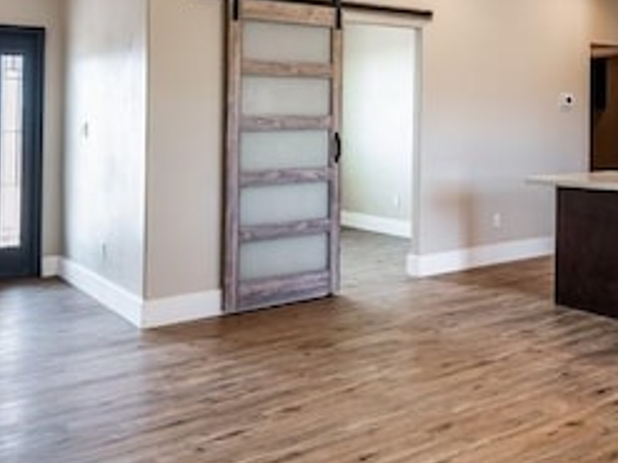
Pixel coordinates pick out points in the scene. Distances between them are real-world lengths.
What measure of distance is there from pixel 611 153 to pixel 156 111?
625 cm

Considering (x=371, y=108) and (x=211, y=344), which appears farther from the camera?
(x=371, y=108)

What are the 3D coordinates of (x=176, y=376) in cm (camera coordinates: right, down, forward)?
(-65, 73, 418)

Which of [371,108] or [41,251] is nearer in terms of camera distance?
[41,251]

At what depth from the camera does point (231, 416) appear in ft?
11.8

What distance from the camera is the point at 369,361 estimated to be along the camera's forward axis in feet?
14.1

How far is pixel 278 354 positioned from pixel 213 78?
194cm

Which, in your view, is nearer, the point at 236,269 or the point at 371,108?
the point at 236,269

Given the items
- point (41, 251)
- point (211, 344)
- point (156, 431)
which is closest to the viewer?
point (156, 431)

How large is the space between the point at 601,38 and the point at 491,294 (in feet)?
10.8

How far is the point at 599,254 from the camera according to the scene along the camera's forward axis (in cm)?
494

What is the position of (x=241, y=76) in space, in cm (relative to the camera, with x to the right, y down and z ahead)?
(-44, -108, 532)

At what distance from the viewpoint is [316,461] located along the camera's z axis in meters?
3.09

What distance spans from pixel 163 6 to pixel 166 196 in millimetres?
1235

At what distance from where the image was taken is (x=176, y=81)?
16.8 ft

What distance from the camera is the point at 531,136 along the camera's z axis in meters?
7.00

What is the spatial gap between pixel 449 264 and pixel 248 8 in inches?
111

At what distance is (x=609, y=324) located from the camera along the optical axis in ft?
15.7

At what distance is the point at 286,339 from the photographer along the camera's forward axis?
4809mm

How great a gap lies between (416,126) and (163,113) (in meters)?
2.23

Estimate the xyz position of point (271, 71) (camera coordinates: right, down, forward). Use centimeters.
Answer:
(-24, -114, 542)

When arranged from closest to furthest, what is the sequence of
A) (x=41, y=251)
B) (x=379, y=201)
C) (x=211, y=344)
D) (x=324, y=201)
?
(x=211, y=344), (x=324, y=201), (x=41, y=251), (x=379, y=201)

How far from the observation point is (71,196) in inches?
264
